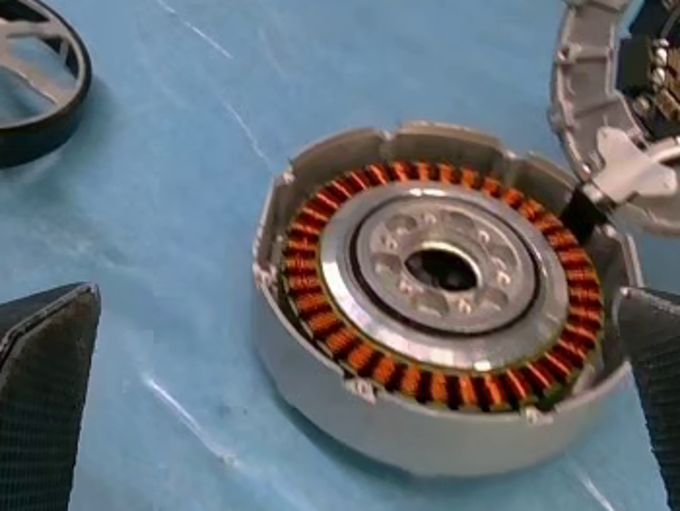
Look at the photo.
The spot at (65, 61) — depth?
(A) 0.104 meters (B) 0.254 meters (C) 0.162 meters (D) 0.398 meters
B
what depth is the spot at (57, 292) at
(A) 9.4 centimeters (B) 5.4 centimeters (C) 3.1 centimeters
A
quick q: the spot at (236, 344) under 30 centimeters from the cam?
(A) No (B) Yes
B
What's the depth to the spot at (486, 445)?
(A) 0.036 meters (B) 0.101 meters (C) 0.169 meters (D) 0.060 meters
C
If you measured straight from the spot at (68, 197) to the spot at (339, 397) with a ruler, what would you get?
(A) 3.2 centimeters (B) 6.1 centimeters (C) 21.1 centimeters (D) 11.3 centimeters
D
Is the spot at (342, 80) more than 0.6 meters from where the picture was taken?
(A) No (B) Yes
A
